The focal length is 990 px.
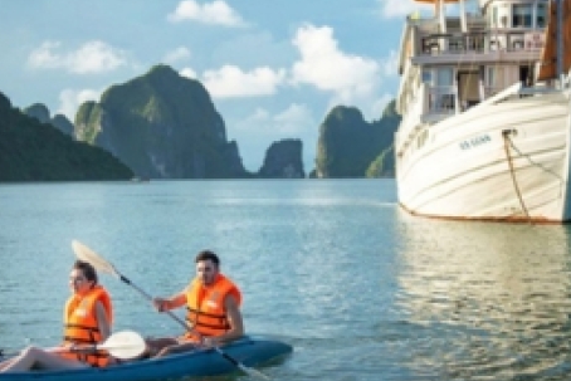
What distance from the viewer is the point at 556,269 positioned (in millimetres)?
26600

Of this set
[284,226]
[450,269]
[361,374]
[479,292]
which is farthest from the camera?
[284,226]

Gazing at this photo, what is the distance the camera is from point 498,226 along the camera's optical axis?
39.8 m

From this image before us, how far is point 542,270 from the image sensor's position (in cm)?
2639

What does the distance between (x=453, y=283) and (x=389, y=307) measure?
413 cm

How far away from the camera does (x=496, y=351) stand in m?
15.9

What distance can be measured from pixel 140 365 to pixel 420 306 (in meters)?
9.31

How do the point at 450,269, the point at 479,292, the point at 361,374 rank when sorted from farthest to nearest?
the point at 450,269, the point at 479,292, the point at 361,374

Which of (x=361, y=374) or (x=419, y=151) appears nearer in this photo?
(x=361, y=374)

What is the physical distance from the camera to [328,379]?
1406cm

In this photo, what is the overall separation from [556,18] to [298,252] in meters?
13.2

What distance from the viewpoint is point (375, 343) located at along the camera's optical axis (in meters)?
16.9

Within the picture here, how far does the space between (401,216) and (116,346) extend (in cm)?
4359

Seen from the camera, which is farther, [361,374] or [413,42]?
[413,42]

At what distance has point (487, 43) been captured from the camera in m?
45.4

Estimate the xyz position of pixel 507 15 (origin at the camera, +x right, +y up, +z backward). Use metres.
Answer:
(10.47, 8.25, -46.88)

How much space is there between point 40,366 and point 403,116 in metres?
54.7

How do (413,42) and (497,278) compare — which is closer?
(497,278)

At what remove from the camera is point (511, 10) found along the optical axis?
4692 centimetres

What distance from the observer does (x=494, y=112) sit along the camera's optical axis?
3661 cm

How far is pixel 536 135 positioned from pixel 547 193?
120 inches

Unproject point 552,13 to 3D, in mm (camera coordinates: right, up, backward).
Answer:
(10056, 6672, -37425)

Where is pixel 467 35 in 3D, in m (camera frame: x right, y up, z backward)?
(8.24, 7.02, -45.06)
